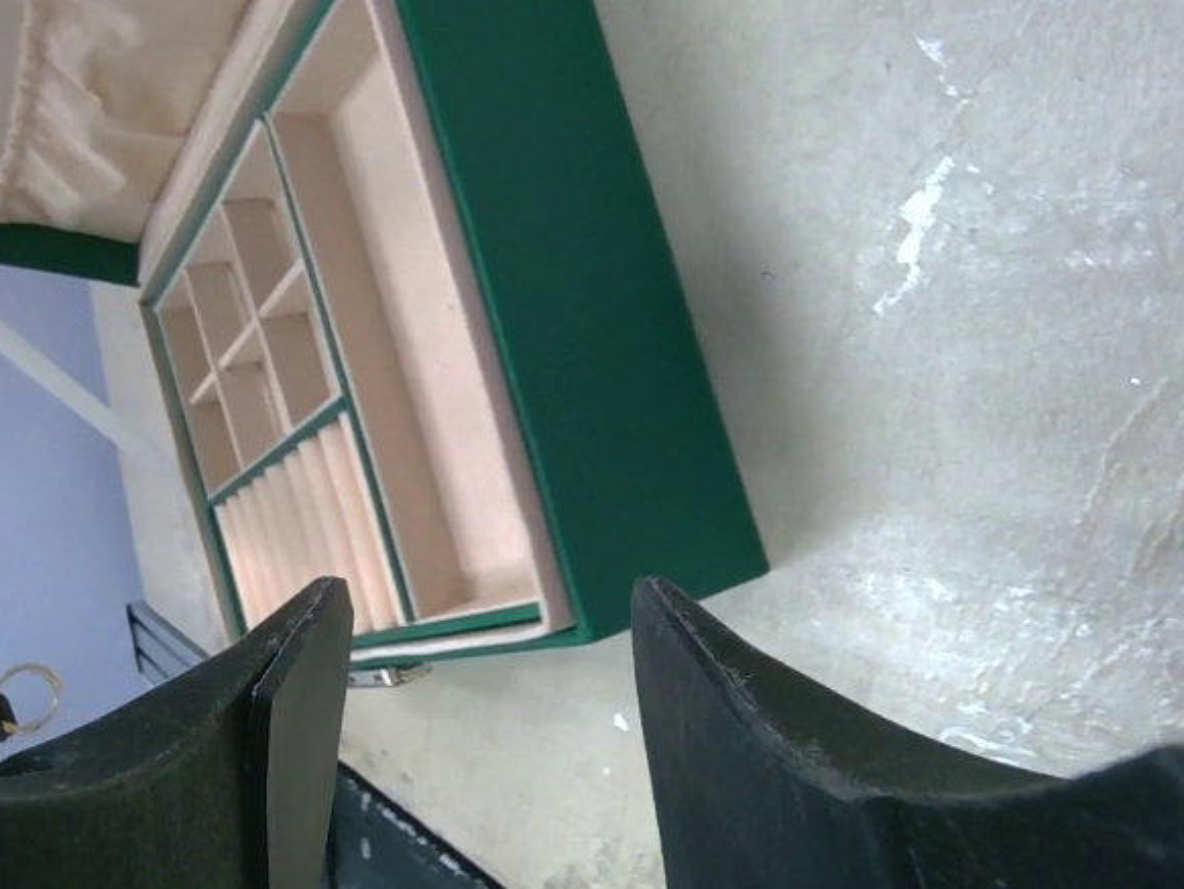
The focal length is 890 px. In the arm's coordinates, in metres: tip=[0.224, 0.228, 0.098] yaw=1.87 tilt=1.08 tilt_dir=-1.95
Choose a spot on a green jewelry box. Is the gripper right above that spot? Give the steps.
Green jewelry box: pixel (442, 401)
Spot straight below the gripper: (813, 503)
Error right in the image ≈ -0.087 m
Error up in the image ≈ 0.013 m
Image right, in the arm's axes = (cos(yaw), sin(yaw)) = (cos(1.87), sin(1.87)) = (-0.295, 0.956)
Image up, in the arm's axes = (-sin(yaw), cos(yaw)) = (-0.956, -0.295)
Move = error right · image right + error up · image up = -0.087 · (-0.295, 0.956) + 0.013 · (-0.956, -0.295) = (0.013, -0.087) m
Target = tip + move = (0.224, 0.228) + (0.013, -0.087) = (0.237, 0.141) m
Distance to move = √(0.013² + (-0.087)²) = 0.088 m
Lined up (within 0.02 m)? 0.088 ≥ 0.02, so no
